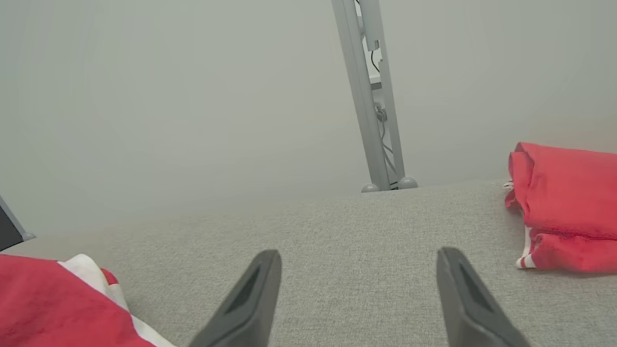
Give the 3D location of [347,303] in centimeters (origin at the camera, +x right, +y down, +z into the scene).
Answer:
(2.8, 9.5, 27.0)

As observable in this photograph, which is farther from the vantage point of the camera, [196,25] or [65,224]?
[65,224]

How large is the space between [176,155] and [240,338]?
0.83 m

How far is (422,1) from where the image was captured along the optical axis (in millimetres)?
645

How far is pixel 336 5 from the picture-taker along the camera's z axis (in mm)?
684

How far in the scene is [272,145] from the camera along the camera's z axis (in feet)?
2.62

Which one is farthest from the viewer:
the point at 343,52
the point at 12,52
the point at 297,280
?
the point at 12,52

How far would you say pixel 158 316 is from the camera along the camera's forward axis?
32.0cm

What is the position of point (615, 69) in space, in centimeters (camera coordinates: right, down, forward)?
(50.1, -17.3, 59.3)

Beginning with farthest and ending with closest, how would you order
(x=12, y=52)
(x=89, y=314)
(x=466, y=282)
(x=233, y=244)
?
(x=12, y=52) > (x=233, y=244) > (x=89, y=314) > (x=466, y=282)

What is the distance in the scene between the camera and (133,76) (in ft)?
2.70

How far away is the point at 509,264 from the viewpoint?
0.866 feet

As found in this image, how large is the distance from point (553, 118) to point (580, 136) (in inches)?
2.41

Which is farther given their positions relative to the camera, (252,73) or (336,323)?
(252,73)

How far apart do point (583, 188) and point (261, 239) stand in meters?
0.30

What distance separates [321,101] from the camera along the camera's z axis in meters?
0.74

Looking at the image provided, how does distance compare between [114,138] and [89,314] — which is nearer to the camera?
[89,314]

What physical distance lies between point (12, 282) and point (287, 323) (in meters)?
0.18

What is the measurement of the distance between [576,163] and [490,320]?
30.6 centimetres

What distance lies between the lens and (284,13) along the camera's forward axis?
0.71 m

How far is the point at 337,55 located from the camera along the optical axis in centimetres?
70.9

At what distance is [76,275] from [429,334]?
9.95 inches

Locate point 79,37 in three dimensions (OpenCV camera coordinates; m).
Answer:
(-0.438, -0.257, 0.824)
